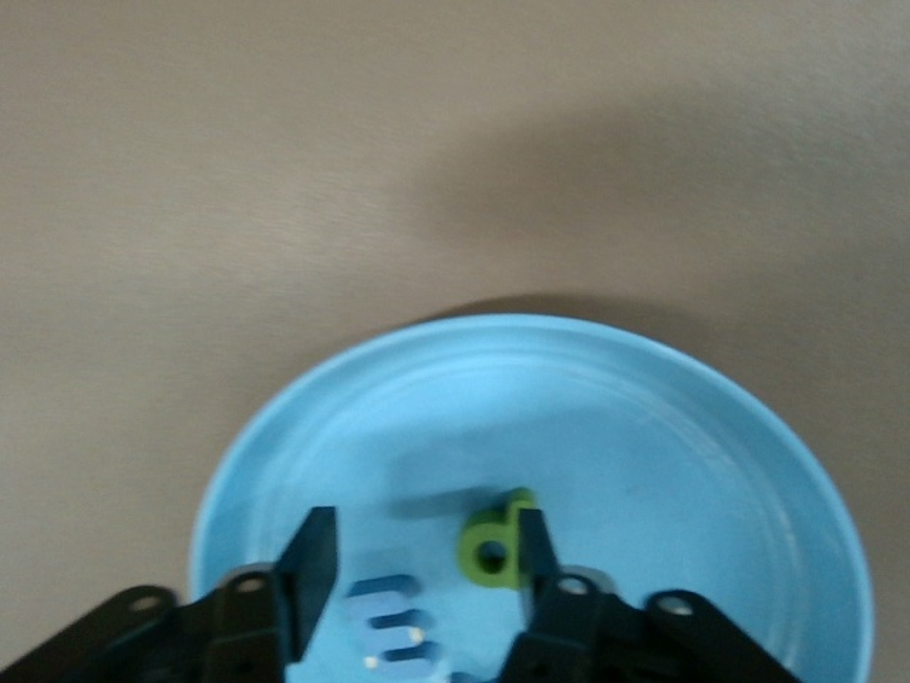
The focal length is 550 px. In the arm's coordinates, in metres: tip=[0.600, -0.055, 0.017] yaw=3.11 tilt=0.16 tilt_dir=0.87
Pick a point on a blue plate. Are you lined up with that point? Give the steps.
Blue plate: at (612, 429)
Where the gripper would land: (433, 524)
Error right in the picture ~ 0.056 m
Error up in the picture ~ 0.036 m
Picture right, in the arm's axes = (cos(yaw), sin(yaw)) = (cos(3.11), sin(3.11)) = (-1.000, 0.032)
Picture up, in the arm's axes = (-sin(yaw), cos(yaw)) = (-0.032, -1.000)
Move = error right * picture right + error up * picture up = 0.056 * (-1.000, 0.032) + 0.036 * (-0.032, -1.000) = (-0.057, -0.034) m
Target = tip + move = (0.600, -0.055) + (-0.057, -0.034) = (0.543, -0.089) m
Distance to move = sqrt((-0.057)**2 + (-0.034)**2) = 0.066 m
Lined up (within 0.02 m)? 0.066 >= 0.02, so no
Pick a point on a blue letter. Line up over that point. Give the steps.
Blue letter: at (387, 626)
Where the gripper would land: (433, 524)
Error right in the picture ~ -0.016 m
Error up in the picture ~ -0.037 m
Picture right, in the arm's axes = (cos(yaw), sin(yaw)) = (cos(3.11), sin(3.11)) = (-1.000, 0.032)
Picture up, in the arm's axes = (-sin(yaw), cos(yaw)) = (-0.032, -1.000)
Move = error right * picture right + error up * picture up = -0.016 * (-1.000, 0.032) + (-0.037) * (-0.032, -1.000) = (0.017, 0.036) m
Target = tip + move = (0.600, -0.055) + (0.017, 0.036) = (0.617, -0.019) m
Distance to move = sqrt(0.017**2 + 0.036**2) = 0.040 m
Lined up already (within 0.02 m)? 0.040 >= 0.02, so no
